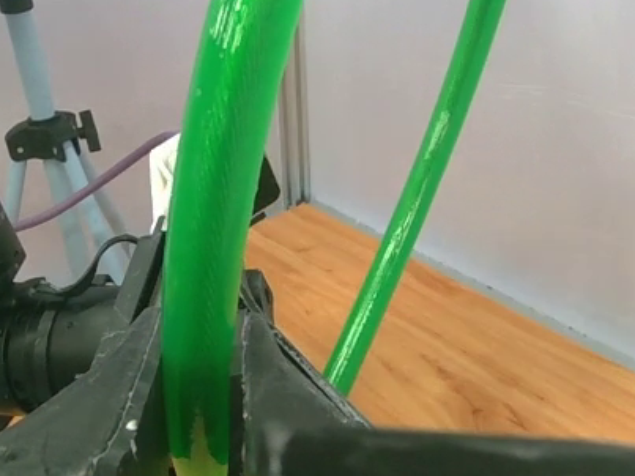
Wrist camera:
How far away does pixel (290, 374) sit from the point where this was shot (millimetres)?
105 millimetres.
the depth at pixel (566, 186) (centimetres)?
72.2 centimetres.
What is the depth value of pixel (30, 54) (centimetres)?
47.3 centimetres.
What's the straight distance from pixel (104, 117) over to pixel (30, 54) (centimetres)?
32.5 centimetres.
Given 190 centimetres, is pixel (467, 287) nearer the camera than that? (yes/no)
Yes.
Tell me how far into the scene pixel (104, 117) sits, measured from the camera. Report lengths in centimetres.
79.4 centimetres.
